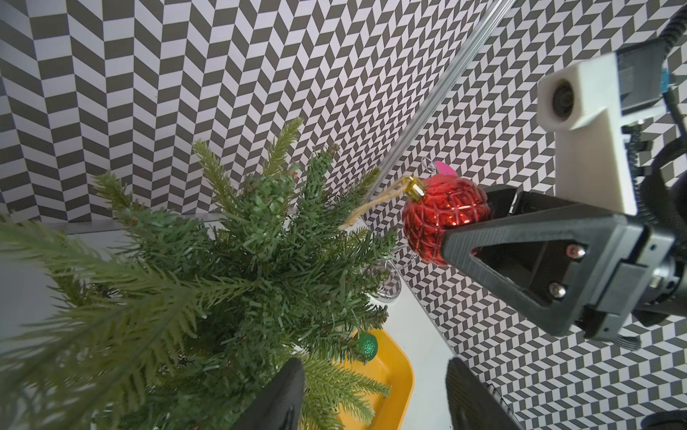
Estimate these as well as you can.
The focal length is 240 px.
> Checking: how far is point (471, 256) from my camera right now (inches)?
5.2 inches.
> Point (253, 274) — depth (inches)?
6.0 inches.
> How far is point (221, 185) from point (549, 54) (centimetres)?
72.7 centimetres.
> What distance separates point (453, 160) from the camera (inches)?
27.5 inches.
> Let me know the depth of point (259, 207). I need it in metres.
0.110 metres.
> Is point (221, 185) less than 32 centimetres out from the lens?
Yes.
